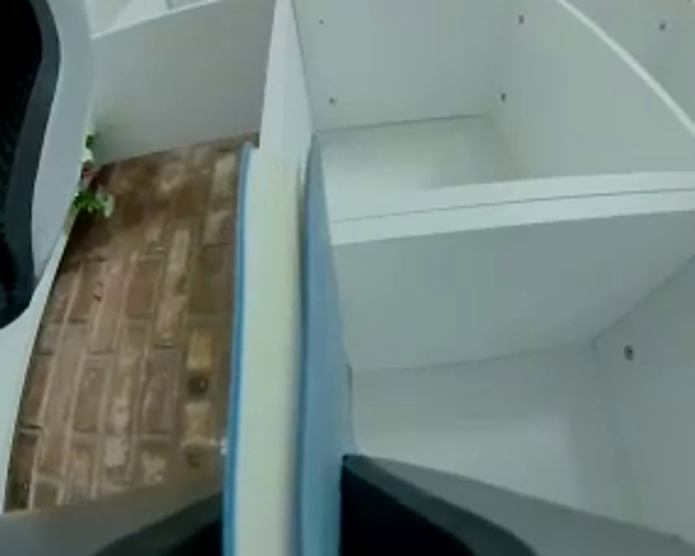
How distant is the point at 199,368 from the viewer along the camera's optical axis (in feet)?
1.58

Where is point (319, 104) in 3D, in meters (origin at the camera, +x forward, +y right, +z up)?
(0.556, -0.043, 0.276)

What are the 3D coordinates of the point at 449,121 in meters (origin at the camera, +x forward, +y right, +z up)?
(0.592, 0.173, 0.265)

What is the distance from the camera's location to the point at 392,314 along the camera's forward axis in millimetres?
259

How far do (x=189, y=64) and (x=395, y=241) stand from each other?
48.1 cm

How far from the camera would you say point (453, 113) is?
1.922ft

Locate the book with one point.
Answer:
(277,498)

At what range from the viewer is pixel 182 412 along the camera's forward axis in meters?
0.45

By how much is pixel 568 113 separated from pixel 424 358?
0.32 meters

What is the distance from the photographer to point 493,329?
0.31 m

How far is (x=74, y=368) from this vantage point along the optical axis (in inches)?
19.11

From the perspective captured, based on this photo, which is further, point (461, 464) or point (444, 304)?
point (461, 464)

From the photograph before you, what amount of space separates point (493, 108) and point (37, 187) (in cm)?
64.9

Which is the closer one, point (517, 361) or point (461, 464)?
point (461, 464)

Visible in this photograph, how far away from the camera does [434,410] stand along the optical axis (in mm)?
365

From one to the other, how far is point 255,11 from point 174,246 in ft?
1.27

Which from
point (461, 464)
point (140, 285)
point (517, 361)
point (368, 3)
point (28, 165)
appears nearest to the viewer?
point (28, 165)

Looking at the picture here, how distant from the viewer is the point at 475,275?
8.72 inches
